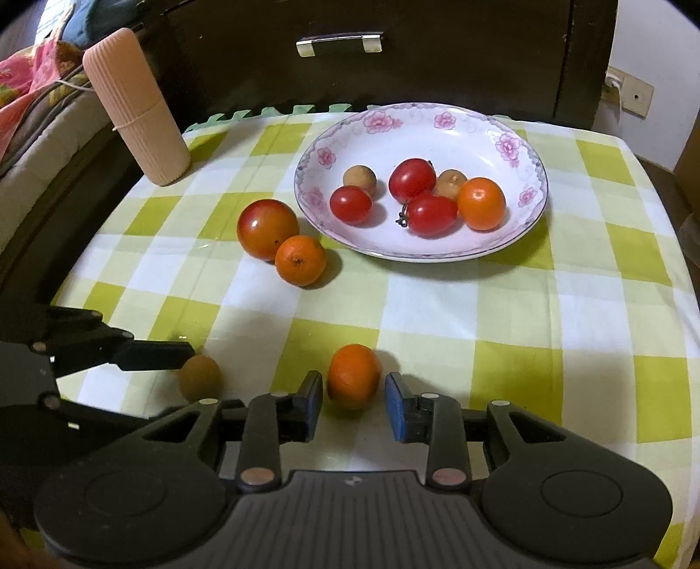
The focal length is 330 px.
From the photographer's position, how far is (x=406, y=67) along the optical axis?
271 mm

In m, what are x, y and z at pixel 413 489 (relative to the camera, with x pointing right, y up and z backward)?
(0.011, -0.035, -0.054)

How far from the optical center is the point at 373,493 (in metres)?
0.053

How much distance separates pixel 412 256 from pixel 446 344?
54mm

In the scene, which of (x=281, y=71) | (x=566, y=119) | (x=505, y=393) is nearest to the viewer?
(x=505, y=393)

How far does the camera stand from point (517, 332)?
17.6cm

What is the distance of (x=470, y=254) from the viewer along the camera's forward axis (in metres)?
0.167

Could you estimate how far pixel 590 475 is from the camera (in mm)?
48

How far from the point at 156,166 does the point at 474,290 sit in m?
0.330

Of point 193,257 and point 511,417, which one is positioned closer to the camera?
point 511,417

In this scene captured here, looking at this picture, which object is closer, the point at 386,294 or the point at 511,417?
the point at 511,417

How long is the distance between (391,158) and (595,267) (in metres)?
0.185

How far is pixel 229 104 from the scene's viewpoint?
0.361m

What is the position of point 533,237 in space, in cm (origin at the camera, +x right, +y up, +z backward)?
(12.9, 4.8, -20.5)

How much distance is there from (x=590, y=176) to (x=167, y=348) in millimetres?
362

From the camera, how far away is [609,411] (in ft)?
0.455

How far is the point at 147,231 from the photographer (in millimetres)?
273

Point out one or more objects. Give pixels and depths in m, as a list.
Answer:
- floral plate [531, 174]: 0.199 m
- ribbed beige cylinder [140, 114]: 0.224 m
- red apple [267, 228]: 0.204 m
- green-and-white checked cloth [502, 306]: 0.185 m
